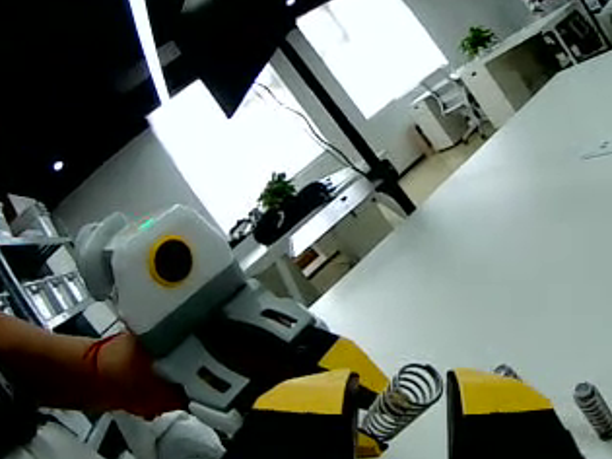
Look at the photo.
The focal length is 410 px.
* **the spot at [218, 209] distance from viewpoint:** 4.74 metres
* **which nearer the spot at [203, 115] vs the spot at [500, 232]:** the spot at [500, 232]
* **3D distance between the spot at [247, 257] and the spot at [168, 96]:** 2.68 metres
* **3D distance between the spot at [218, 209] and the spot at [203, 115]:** 1.11 metres
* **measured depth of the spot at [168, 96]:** 4.38 metres
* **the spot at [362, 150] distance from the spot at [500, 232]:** 0.64 metres
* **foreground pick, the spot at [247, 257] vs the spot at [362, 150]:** the spot at [362, 150]
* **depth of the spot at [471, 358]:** 0.37 metres
